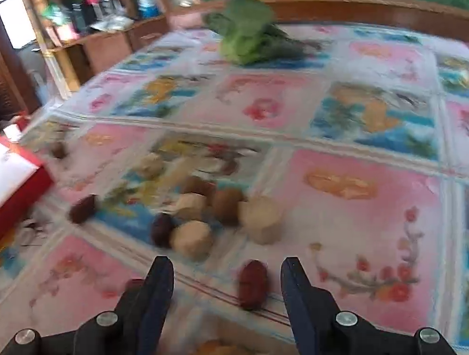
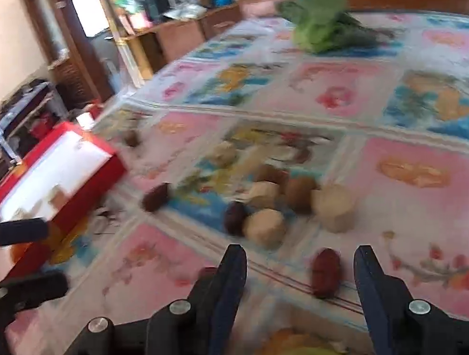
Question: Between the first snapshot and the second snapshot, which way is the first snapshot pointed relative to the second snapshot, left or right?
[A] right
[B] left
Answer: A

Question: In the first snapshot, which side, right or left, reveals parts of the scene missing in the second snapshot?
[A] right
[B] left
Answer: A

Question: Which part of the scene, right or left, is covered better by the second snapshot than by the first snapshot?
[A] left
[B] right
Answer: A

